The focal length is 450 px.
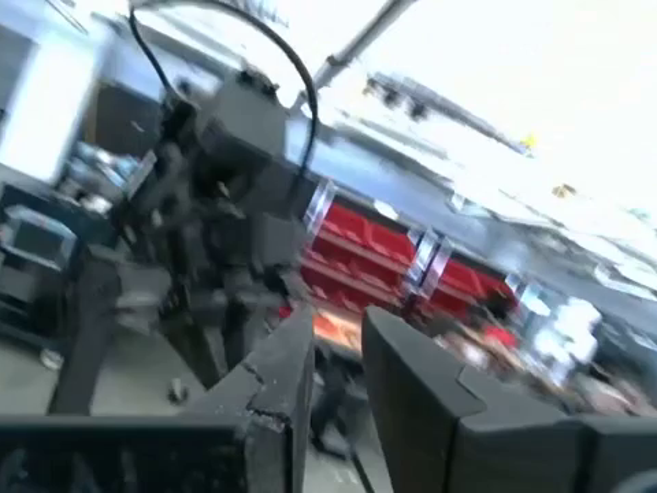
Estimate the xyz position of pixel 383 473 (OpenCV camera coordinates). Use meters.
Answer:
(0.361, 1.502, 2.949)

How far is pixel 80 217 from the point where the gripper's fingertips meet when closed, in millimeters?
2444

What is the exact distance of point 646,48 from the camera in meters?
2.91

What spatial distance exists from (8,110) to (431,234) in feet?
14.99

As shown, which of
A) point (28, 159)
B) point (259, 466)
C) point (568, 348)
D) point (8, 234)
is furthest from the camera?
point (28, 159)

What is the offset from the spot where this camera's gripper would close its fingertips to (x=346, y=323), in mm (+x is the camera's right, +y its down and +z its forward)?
(127, 557, 3207)

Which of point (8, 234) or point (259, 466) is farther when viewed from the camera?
point (8, 234)

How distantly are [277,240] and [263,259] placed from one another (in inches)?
0.66

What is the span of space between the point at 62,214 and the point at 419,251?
3.44 metres

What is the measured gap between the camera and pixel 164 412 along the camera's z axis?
95.13 inches

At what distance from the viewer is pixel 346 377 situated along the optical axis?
2.86 m

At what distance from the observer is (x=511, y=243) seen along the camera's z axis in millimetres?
5046

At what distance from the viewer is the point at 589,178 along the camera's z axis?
4203 millimetres

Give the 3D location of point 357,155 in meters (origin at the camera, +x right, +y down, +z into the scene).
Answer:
(0.299, -0.964, 4.743)

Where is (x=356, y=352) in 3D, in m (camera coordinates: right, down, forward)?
(0.175, 0.691, 2.904)

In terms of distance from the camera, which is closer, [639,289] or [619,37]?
[619,37]

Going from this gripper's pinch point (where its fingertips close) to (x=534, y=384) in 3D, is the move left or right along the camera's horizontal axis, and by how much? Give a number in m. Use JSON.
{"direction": "right", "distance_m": 1.461}

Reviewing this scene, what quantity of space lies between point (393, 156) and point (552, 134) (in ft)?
4.94

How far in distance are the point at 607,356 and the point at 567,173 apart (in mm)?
2288

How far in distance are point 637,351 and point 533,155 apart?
269.5 cm

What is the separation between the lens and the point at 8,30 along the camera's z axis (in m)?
4.17

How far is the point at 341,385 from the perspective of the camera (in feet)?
9.28

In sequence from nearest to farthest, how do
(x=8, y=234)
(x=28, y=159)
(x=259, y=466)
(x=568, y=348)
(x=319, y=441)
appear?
(x=259, y=466) → (x=8, y=234) → (x=319, y=441) → (x=568, y=348) → (x=28, y=159)

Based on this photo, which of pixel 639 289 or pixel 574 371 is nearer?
pixel 574 371

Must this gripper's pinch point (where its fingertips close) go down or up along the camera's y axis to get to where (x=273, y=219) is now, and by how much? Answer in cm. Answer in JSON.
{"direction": "up", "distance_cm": 3.8}

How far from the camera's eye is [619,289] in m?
5.13

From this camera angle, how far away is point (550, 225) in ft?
16.37
